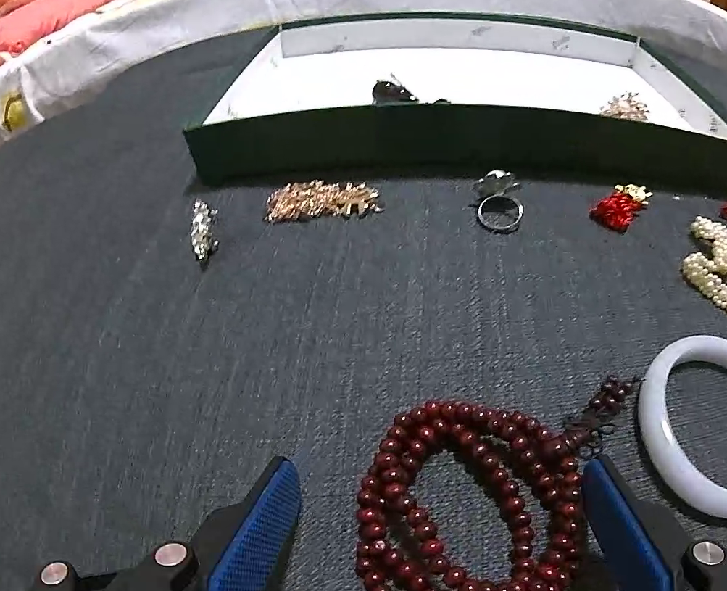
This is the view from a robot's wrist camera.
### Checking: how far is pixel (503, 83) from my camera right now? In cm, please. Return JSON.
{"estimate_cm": 28.6}

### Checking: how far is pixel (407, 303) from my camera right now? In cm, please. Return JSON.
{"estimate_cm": 15.9}

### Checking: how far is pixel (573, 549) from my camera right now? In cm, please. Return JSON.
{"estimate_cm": 9.3}

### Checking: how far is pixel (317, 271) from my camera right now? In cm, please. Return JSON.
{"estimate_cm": 17.4}

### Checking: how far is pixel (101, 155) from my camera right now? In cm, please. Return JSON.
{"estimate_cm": 28.4}

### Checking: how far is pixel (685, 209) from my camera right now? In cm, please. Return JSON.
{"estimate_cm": 18.7}

